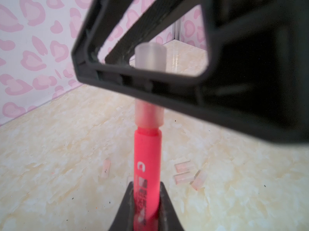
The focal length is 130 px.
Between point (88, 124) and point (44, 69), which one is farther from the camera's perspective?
point (44, 69)

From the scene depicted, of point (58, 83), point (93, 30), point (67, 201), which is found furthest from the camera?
point (58, 83)

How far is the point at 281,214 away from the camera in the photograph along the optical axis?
0.233 meters

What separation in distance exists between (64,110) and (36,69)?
168 mm

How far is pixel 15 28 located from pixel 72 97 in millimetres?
229

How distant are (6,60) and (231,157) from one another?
66.5 centimetres

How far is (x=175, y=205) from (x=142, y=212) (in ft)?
0.707

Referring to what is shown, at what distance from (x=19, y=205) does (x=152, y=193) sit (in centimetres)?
36.9

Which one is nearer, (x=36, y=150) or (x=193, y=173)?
(x=193, y=173)

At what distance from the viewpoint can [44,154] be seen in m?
0.324

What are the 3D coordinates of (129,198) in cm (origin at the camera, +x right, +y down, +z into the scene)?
(-1.4, 4.2, 6.9)

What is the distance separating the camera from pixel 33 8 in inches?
13.66

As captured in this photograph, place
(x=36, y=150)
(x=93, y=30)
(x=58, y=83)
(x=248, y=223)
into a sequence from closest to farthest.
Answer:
(x=93, y=30) < (x=248, y=223) < (x=36, y=150) < (x=58, y=83)

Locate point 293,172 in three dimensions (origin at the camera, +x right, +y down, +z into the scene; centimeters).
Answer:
(26.7, 10.3, 27.1)

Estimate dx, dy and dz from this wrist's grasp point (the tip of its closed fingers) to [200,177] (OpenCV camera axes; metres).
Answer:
(0.098, 0.065, 0.174)

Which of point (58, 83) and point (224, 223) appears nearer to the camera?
point (224, 223)

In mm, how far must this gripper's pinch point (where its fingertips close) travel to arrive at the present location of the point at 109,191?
214

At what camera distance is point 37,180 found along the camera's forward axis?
0.284 metres

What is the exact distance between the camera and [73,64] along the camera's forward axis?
0.061 metres

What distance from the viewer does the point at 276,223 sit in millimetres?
225

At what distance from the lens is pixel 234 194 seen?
252 mm

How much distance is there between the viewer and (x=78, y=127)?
37.2 centimetres

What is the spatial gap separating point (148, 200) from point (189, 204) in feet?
0.730

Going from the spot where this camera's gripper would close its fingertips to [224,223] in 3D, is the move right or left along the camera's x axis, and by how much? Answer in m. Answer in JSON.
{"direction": "right", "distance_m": 0.125}

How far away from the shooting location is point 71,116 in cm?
40.2

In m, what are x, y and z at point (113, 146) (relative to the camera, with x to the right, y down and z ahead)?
(-0.107, 0.075, 0.328)

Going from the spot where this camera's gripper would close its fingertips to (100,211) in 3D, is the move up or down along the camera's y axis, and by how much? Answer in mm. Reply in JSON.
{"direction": "down", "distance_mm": 122}
